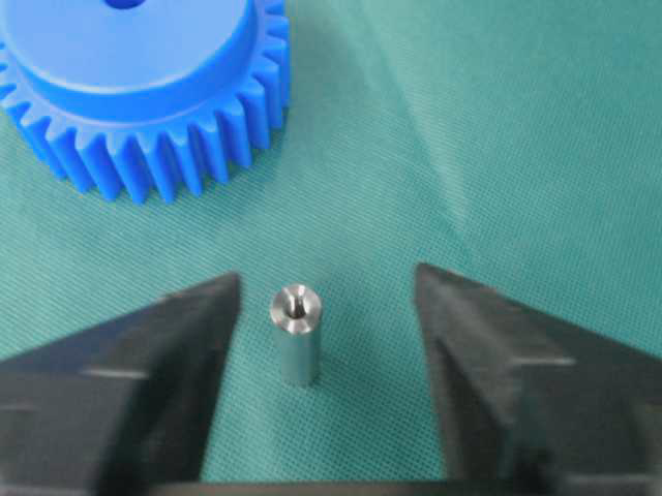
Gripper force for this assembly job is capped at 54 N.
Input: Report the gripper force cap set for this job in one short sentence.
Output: The gripper force cap is 54 N.
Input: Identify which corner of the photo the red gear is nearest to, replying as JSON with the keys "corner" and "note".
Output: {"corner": "top left", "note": "The gear is blue, not red."}
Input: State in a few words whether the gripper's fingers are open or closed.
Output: Open, with a gap between
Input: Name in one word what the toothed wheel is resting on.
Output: Cloth
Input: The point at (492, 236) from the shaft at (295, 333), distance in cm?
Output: 7.6
